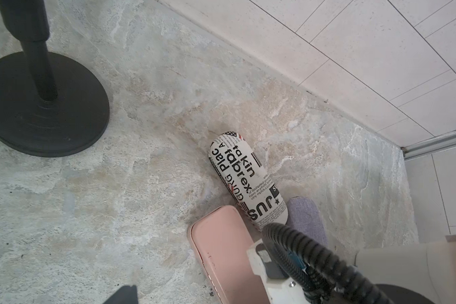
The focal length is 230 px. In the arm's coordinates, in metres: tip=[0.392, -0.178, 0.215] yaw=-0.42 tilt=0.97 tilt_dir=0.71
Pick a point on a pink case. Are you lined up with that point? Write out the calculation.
Pink case: at (220, 238)
Going straight down, the gripper lands at: (141, 271)
Offset right in the picture ≈ 0.083 m
Offset up in the picture ≈ 0.033 m
Picture right, in the arm's axes = (cos(yaw), sin(yaw)) = (cos(-0.42), sin(-0.42)) = (0.913, -0.408)
Picture up, in the arm's axes = (-sin(yaw), cos(yaw)) = (0.408, 0.913)
Move = offset right · picture right + offset up · picture up = 0.083 · (0.913, -0.408) + 0.033 · (0.408, 0.913) = (0.089, -0.004) m
Goal = tip + move = (0.392, -0.178) + (0.089, -0.004) = (0.481, -0.182) m
Distance to move = √(0.089² + (-0.004)²) = 0.089 m
Lined up (within 0.02 m)? 0.089 ≥ 0.02, so no
